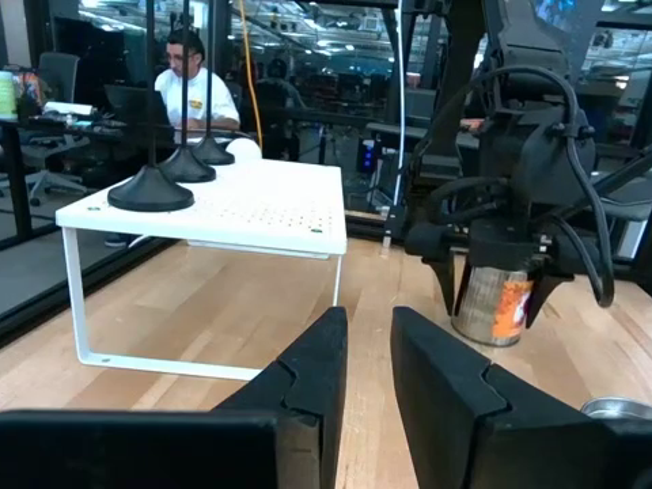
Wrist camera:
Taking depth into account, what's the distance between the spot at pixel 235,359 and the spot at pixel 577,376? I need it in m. Straight line: 0.332 m.
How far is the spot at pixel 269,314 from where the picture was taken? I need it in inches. 19.0 in or so.
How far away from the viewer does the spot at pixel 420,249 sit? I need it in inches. I'd say 18.4 in.
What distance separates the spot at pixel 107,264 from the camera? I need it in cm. Roughly 53.5 cm from the viewpoint.
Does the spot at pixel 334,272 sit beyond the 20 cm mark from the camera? yes
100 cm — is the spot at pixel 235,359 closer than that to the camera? yes
